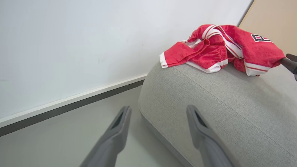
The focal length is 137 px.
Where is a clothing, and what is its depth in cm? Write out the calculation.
Position in the image: (215, 47)
Endpoints: (172, 46), (283, 52)
Size in the image = √((283 - 172)² + (52 - 46)²) = 111 px
Actual size ≈ 29.2 cm
Distance = focal length · actual size / size in the image = 137 · 29.2 / 111 = 36.0 cm
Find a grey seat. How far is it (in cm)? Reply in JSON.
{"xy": [243, 109], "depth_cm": 32.4}
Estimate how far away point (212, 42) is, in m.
0.382
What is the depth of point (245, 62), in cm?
37.2
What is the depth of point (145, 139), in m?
0.569
